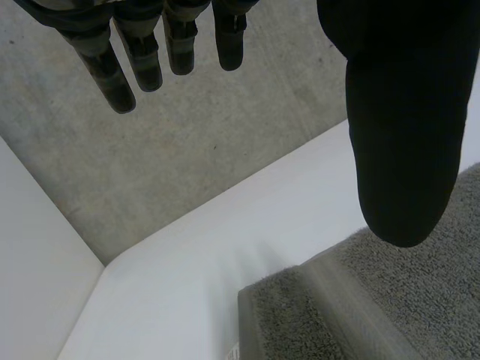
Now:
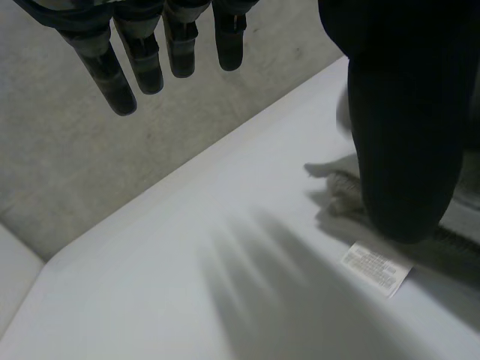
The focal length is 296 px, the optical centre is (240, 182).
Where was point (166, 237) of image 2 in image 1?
[244, 253]
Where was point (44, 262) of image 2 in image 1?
[104, 265]
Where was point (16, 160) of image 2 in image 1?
[89, 163]
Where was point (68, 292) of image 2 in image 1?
[135, 300]
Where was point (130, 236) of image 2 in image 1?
[199, 248]
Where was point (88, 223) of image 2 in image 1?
[148, 229]
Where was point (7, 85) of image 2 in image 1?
[91, 91]
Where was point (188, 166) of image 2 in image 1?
[253, 180]
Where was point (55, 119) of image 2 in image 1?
[129, 125]
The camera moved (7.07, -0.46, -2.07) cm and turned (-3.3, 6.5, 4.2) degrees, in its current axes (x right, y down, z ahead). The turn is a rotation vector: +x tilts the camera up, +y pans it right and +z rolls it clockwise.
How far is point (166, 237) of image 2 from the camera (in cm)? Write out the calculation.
Match in image 1: (244, 253)
Lens distortion: small
Corrected for the turn = (244, 253) rotated by (3.3, -6.5, -4.2) degrees = (215, 236)
Shift in x = 215 - 166 = 49 px
Pixels from centre = 215 - 240 = -25 px
Depth = (focal length * move right - pixels from centre * move ahead) / shift = (296 * 7.07 - (-25) * (-2.07)) / 49 = (2092.72 - 51.75) / 49 = 2040.97 / 49 = 41.7 cm
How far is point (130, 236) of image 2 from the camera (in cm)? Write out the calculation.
Match in image 1: (199, 248)
Lens distortion: small
Corrected for the turn = (199, 248) rotated by (3.3, -6.5, -4.2) degrees = (169, 236)
Shift in x = 169 - 130 = 39 px
Pixels from centre = 169 - 240 = -71 px
Depth = (focal length * move right - pixels from centre * move ahead) / shift = (296 * 7.07 - (-71) * (-2.07)) / 39 = (2092.72 - 146.97) / 39 = 1945.75 / 39 = 49.9 cm
